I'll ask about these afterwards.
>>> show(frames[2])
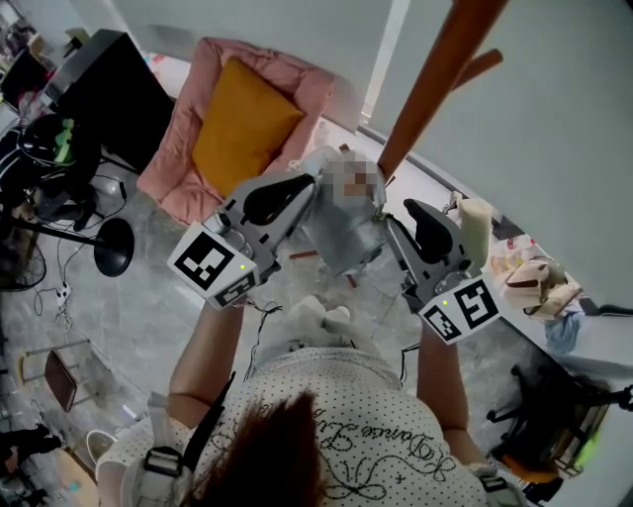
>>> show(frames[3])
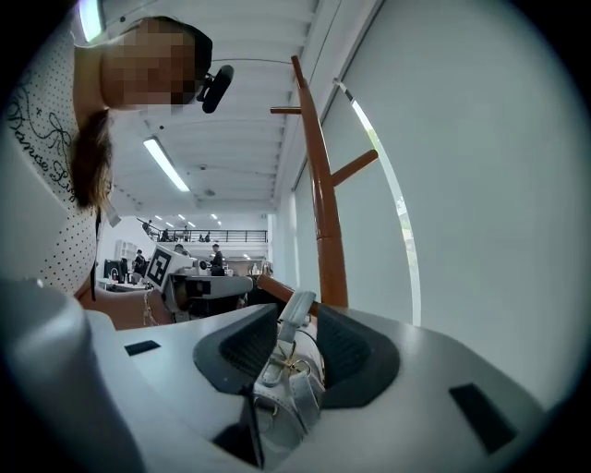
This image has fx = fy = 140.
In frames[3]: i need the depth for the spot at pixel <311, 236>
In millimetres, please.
1563 mm
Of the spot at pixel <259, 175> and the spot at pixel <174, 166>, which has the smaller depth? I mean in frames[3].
the spot at pixel <174, 166>
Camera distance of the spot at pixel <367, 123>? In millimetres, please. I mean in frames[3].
583 mm
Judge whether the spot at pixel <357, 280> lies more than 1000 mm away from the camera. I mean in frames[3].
no
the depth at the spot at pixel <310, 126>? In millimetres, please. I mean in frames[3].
216 mm
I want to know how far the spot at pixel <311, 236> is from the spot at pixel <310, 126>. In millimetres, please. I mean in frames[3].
1370 mm
